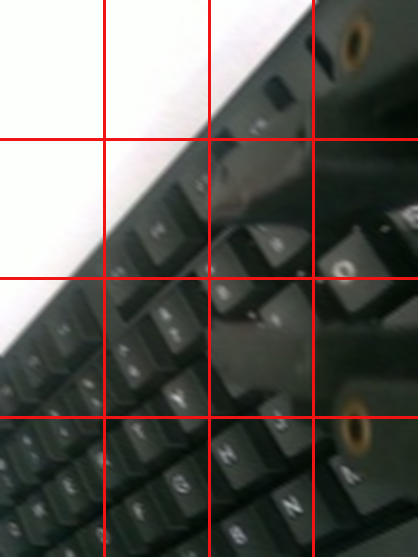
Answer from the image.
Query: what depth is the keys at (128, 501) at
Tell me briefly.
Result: Approximately 174mm.
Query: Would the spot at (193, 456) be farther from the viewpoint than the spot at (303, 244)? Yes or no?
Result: yes
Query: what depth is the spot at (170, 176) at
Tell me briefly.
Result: The spot at (170, 176) sits about 163mm away.
